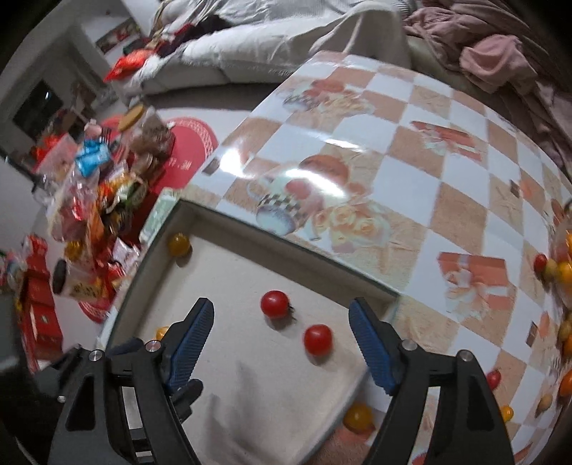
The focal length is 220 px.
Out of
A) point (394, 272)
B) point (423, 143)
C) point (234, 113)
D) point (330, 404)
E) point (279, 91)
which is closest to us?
point (330, 404)

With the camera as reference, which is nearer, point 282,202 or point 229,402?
point 229,402

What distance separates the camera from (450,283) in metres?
0.146

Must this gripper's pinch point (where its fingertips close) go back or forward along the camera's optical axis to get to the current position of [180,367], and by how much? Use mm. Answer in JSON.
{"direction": "back", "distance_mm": 62}

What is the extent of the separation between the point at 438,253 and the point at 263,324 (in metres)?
0.164

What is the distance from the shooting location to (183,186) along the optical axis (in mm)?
525

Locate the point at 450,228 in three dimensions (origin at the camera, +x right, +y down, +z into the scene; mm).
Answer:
(159, -15, 160)

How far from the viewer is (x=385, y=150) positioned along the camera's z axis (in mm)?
204

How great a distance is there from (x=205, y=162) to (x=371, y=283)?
0.775 ft

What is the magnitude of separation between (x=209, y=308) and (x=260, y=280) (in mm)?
79

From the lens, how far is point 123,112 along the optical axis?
73.99 inches

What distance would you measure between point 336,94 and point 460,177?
0.200 m

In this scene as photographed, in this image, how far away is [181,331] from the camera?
0.267 feet

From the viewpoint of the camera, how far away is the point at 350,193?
0.643ft

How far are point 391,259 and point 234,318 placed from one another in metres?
0.142

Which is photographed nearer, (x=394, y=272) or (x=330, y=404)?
(x=330, y=404)

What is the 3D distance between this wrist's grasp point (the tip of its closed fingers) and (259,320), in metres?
0.053

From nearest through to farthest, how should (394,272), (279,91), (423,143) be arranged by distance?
(394,272) < (423,143) < (279,91)

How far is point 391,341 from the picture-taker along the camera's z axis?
0.242 ft

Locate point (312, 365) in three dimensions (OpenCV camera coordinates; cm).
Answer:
(2.4, 9.4, 15.0)

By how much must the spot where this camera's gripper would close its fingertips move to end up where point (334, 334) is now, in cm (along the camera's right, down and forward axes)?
(4.0, 3.3, 2.7)

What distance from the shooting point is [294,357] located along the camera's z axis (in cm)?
15.6

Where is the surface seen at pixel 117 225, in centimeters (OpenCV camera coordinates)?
(-41.7, -4.9, 44.9)

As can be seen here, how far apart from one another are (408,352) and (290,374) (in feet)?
0.371

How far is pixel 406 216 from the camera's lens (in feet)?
0.575

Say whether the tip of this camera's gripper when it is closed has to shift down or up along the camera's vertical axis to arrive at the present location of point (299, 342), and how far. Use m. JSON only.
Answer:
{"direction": "down", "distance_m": 0.040}
